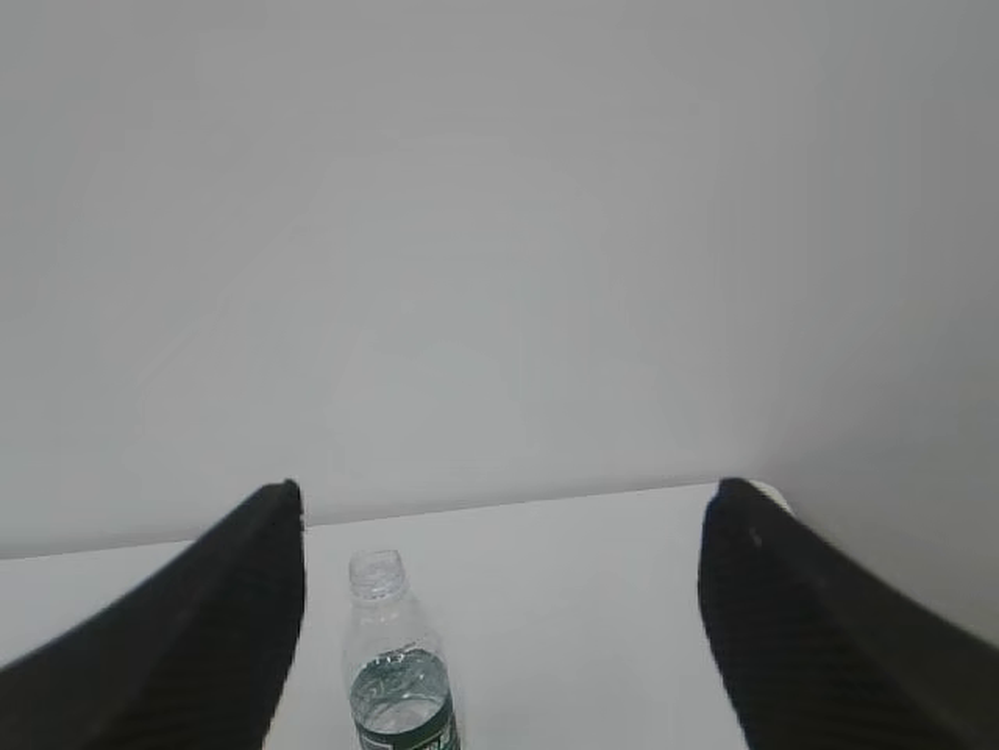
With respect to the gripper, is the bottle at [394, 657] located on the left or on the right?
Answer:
Left
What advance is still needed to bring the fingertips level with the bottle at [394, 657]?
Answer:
Roughly 0.225 meters
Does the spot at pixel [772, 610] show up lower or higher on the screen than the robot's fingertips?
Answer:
Lower
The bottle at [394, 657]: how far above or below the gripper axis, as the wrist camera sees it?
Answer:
Down: 0.266 meters
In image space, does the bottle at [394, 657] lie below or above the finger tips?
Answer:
Below
